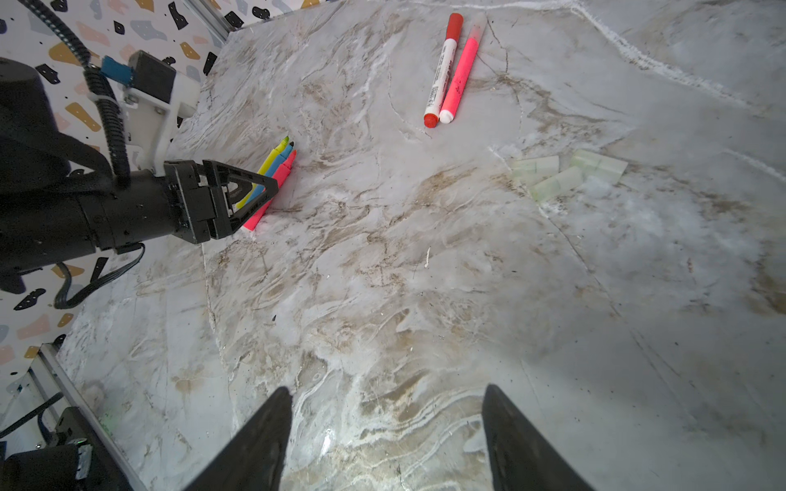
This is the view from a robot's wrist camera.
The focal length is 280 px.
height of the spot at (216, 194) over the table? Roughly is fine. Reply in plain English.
Its height is 10 cm.
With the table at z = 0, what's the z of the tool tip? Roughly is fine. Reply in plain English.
I'd estimate 14 cm.
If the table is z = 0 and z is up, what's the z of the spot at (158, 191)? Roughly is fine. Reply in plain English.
Its height is 13 cm.
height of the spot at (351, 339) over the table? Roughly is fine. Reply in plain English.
Its height is 0 cm.
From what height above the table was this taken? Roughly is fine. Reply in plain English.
It's 24 cm up.
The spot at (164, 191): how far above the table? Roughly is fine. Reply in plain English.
Its height is 13 cm.
